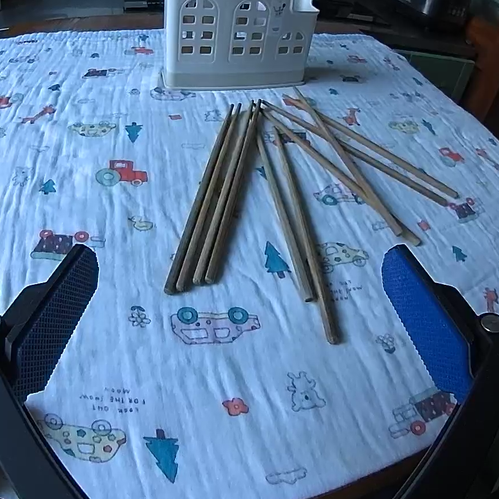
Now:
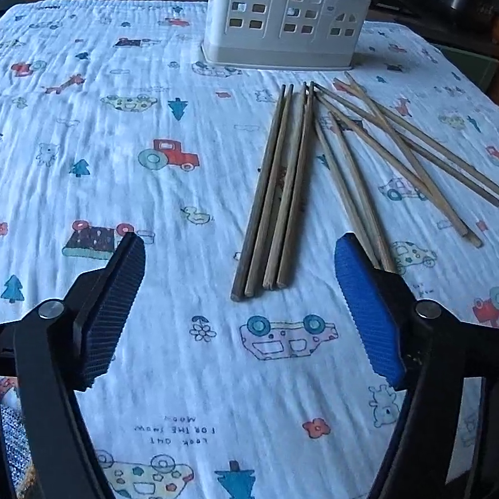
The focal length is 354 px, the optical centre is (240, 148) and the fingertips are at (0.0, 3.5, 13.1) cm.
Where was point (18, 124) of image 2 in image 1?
out of view
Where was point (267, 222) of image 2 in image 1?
[200, 228]
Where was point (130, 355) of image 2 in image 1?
[80, 335]
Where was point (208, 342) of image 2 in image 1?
[143, 327]
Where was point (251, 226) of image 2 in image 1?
[186, 231]
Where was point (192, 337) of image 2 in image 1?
[130, 322]
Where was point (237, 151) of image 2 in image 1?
[182, 167]
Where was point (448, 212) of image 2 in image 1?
[384, 213]
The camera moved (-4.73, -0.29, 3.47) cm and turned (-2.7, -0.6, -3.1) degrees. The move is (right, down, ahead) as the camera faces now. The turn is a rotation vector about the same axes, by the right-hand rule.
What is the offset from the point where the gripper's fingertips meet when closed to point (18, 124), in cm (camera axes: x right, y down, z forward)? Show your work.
In image 1: out of view, so can't triangulate
Depth by eye ~ 26.5 cm
Right of the camera ~ -19.4 cm
Down from the camera ~ -2.1 cm
From the fingertips = (right, down, depth) - fingertips = (-19.4, -2.1, 26.5) - (0.0, 3.5, 13.1) = (-19.4, -5.6, 13.4) cm
Between the fingers? no
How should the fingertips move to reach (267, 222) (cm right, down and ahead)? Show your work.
In image 1: (200, 228)
Lens distortion: small
Corrected for the turn = (200, 228) rotated by (2.7, 0.6, 3.1) degrees = (200, 208)
Disparity in x = 200 - 267 = -67 px
Pixels from centre = 200 - 240 = -40 px
Depth = (focal length * move right - pixels from centre * move ahead) / disparity = (354 * (-4.73) - (-40) * 3.47) / (-67) = (-1674.42 - (-138.8)) / (-67) = -1535.62 / (-67) = 22.9 cm
Right of the camera = (x - centre x) * depth / focal length = (267 - 240) * 22.9 / 354 = 1.7 cm
Down from the camera = (y - centre y) * depth / focal length = (222 - 148) * 22.9 / 354 = 4.8 cm
From the fingertips = (right, down, depth) - fingertips = (1.7, 4.8, 22.9) - (0.0, 3.5, 13.1) = (1.7, 1.3, 9.8) cm
Between the fingers? no
